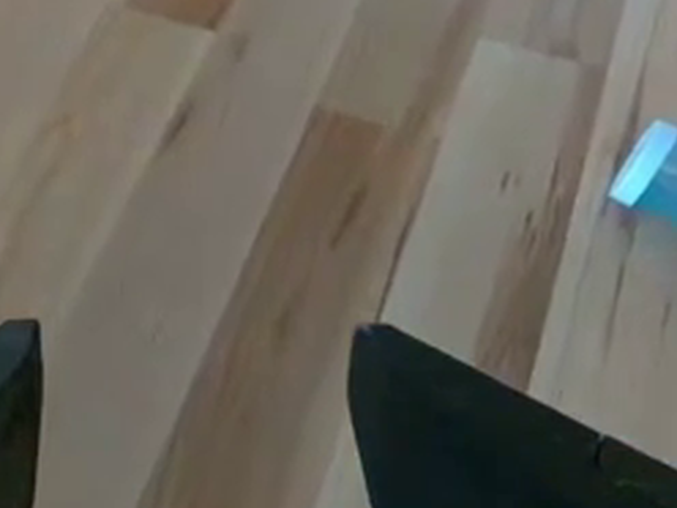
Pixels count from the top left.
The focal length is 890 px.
Prompt: How far off is the point at [446, 487] from the point at [137, 361] (inches)? Use a full sentence.
Response: A straight line from the point at [137, 361] to the point at [446, 487] would be 7.1 in long.

Prompt: How much larger is the depth of the point at [560, 45] than that of the point at [446, 487] (inches)? Use a full sentence.
Response: The point at [560, 45] is more remote from the camera than the point at [446, 487] by 9.6 in.

Prompt: Please determine how far apart the point at [560, 45] and the point at [522, 304] are. (Unit: inches) Use a full sentence.
Response: The point at [522, 304] lies at a distance from the point at [560, 45] of about 4.1 in.

Prompt: Which one's nearer, the point at [522, 304] or the point at [4, 479]? Use a full sentence.
Response: Of the point at [522, 304] and the point at [4, 479], the one in front from the camera's view is the point at [4, 479].

Prompt: Where along the depth axis is the point at [176, 53], counting from the camera (inches)? Use a full sentence.
Response: The image puts the point at [176, 53] at a depth of 12.4 in.

Prompt: Is the point at [137, 361] or is the point at [399, 345] the farther one from the camera? Use a full sentence.
Response: Comparing how far the point at [137, 361] and the point at [399, 345] are from the camera, the farther is the point at [137, 361].

Prompt: How far apart are the point at [176, 53] and the point at [4, 479] in real space, point to point (inches)? Use a full sentence.
Response: A string stretched from the point at [176, 53] to the point at [4, 479] would measure 10.0 in.

